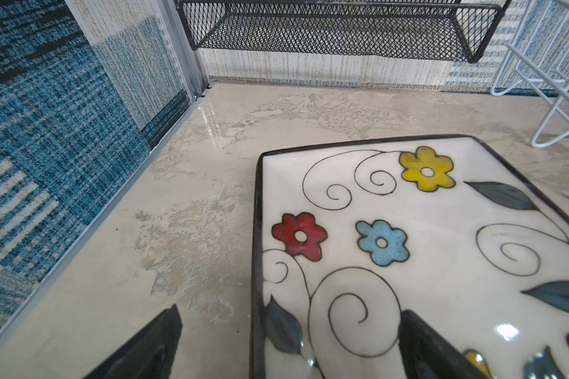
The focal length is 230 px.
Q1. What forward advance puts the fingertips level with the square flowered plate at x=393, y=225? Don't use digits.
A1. seventy-seven millimetres

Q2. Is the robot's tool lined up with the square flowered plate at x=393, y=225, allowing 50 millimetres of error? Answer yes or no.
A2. no

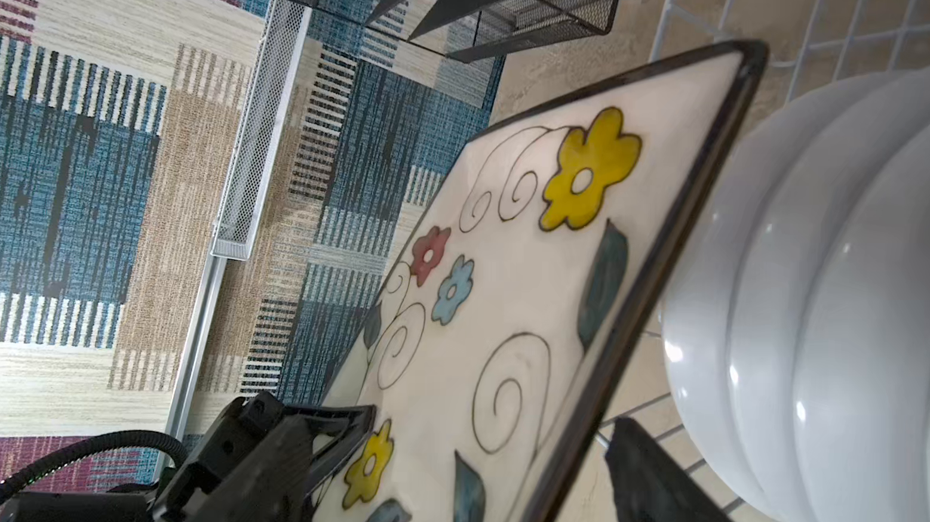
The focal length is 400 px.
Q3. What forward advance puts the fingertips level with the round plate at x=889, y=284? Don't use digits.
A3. thirty-seven millimetres

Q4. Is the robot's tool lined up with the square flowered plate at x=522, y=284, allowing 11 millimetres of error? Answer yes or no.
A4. no

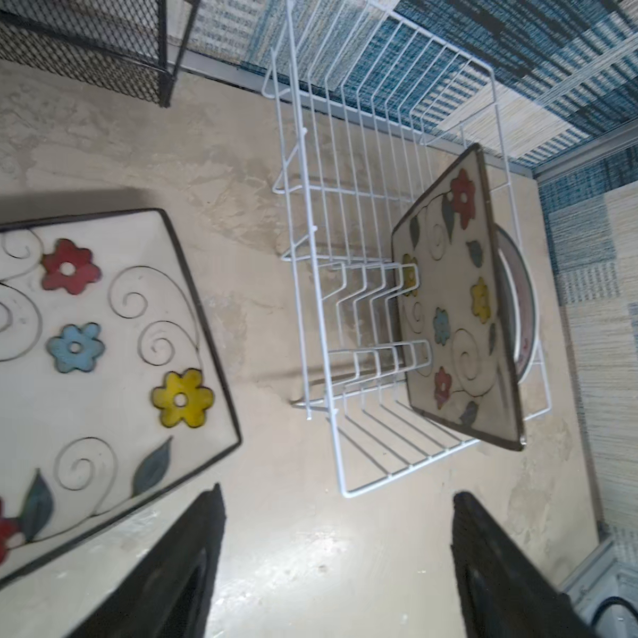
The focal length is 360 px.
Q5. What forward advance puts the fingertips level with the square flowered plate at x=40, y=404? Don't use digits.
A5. one hundred twenty-eight millimetres

